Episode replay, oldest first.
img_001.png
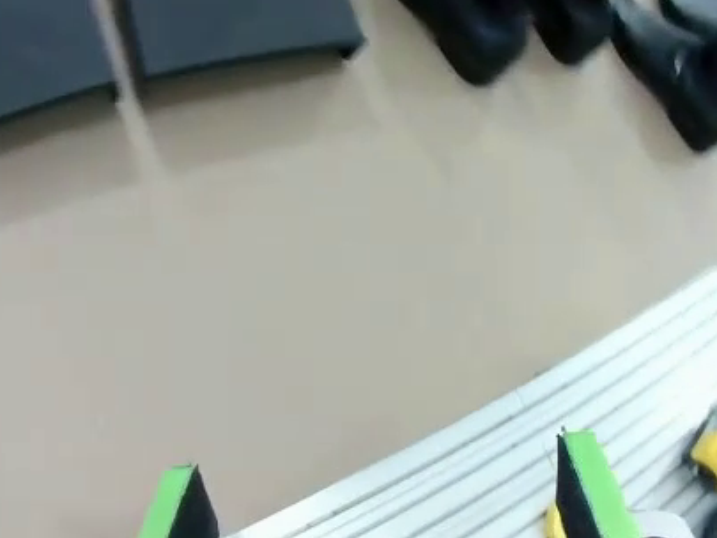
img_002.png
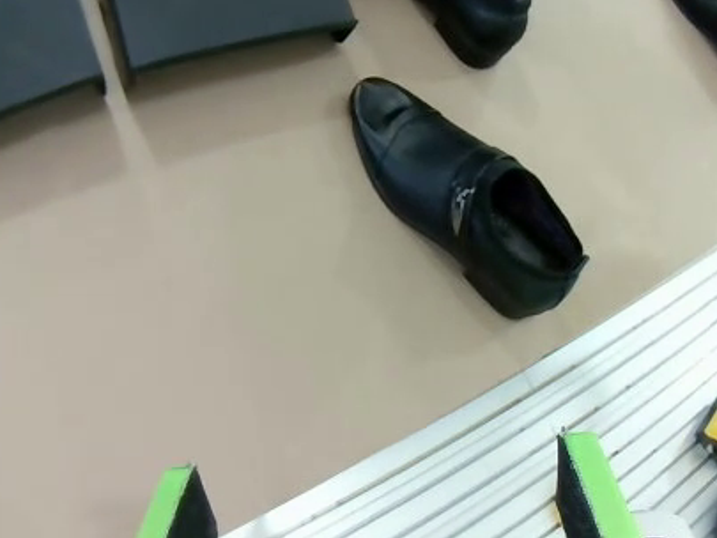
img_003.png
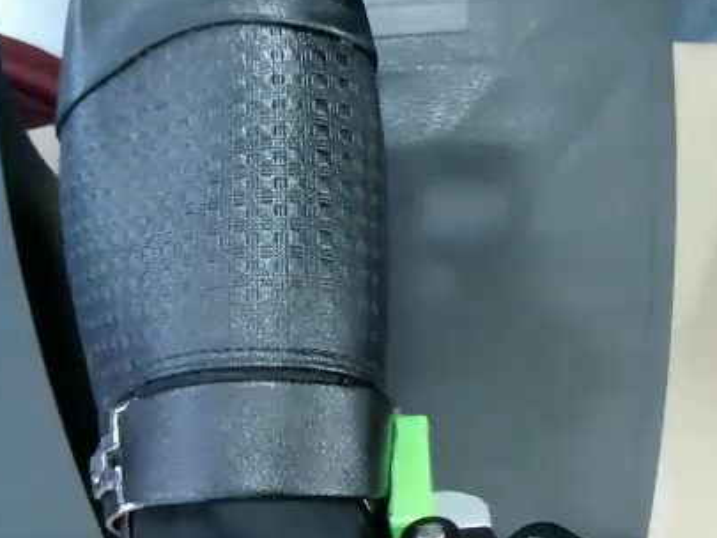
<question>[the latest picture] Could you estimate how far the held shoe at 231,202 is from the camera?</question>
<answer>12.1 cm</answer>
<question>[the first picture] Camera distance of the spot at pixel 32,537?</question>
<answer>42.2 cm</answer>
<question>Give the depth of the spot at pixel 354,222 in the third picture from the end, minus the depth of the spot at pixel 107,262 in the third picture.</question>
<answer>46.9 cm</answer>
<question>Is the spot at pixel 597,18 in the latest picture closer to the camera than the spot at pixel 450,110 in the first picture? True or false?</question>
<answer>true</answer>
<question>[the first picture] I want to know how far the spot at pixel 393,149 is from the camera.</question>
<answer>63.8 cm</answer>
